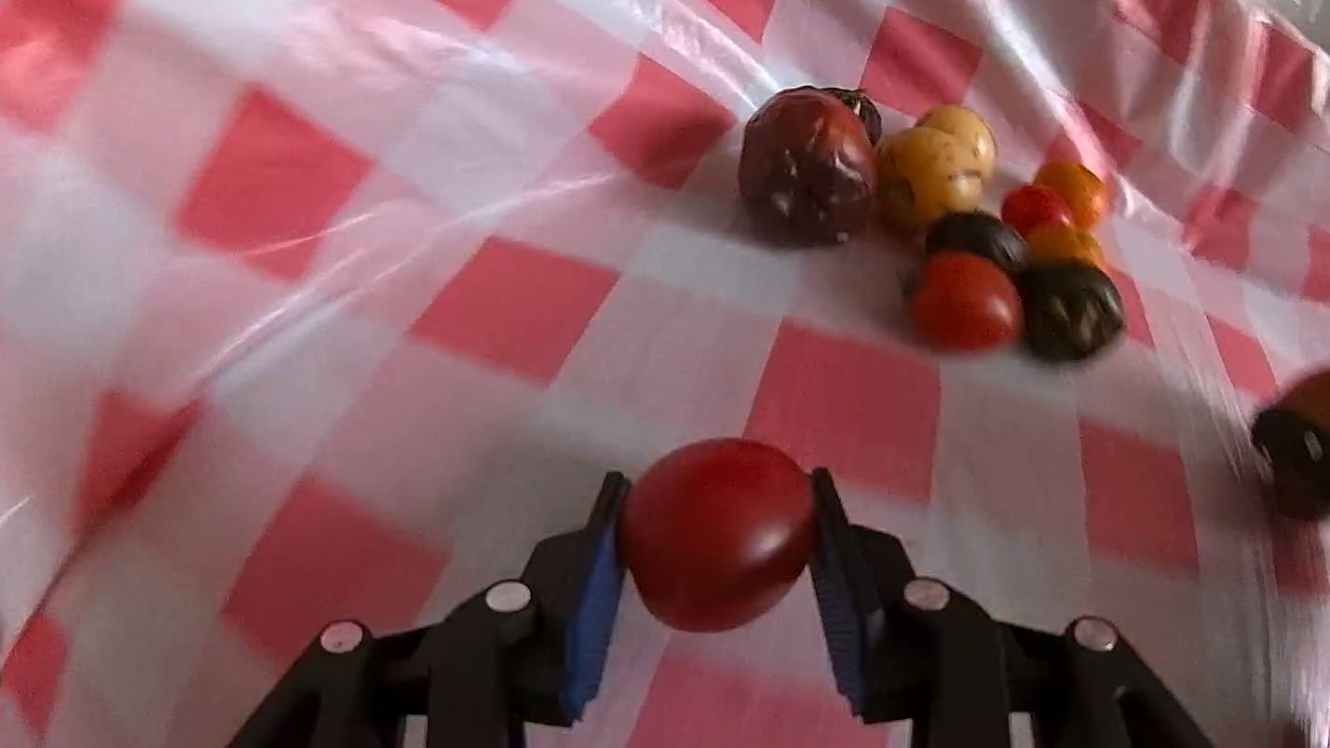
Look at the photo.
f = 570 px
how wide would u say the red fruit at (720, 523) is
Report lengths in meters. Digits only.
0.038
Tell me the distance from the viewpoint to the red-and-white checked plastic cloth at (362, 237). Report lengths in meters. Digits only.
0.167
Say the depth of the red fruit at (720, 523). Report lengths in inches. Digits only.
3.8
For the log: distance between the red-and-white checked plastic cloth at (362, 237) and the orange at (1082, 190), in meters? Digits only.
0.308
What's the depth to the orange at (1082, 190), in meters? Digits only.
0.230
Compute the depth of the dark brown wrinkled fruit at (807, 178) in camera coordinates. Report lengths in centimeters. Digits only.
18.2
